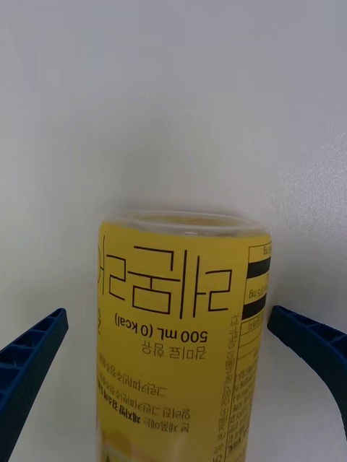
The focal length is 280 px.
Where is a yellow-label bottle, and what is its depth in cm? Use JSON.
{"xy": [180, 323], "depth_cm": 8.2}
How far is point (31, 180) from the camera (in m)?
0.167
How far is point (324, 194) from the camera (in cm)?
12.3
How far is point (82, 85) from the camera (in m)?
0.150
